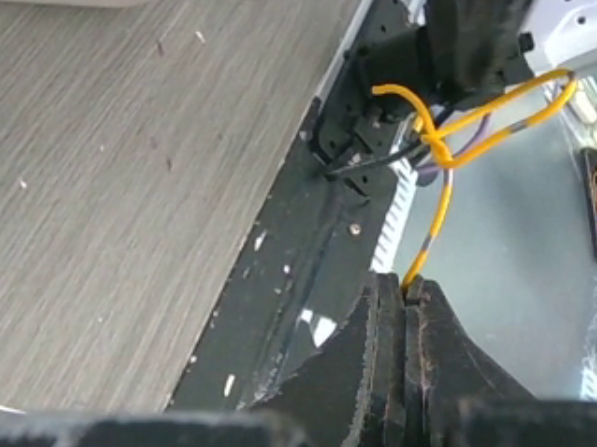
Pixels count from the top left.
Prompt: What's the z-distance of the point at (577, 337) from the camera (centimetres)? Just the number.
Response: 79.9

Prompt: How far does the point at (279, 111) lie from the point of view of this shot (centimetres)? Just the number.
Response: 52.4

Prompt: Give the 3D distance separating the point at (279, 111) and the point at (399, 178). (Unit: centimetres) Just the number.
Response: 13.5

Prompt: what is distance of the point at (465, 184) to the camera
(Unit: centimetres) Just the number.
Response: 68.6

